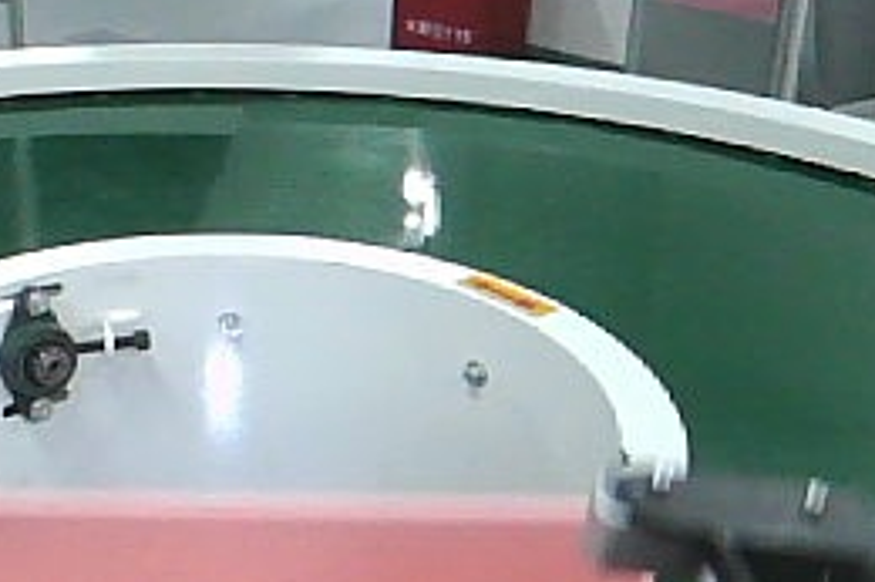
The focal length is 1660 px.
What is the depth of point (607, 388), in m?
1.072
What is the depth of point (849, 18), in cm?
222.0
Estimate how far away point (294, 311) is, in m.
1.274
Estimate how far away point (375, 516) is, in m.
1.321
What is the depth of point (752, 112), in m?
1.572
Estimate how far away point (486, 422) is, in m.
1.214
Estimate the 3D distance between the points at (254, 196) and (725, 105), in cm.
47.5
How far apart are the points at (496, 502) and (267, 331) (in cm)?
22.3
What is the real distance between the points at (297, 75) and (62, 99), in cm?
24.9
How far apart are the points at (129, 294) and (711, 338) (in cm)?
43.8
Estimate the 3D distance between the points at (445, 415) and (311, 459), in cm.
13.3
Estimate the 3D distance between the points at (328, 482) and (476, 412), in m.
0.162
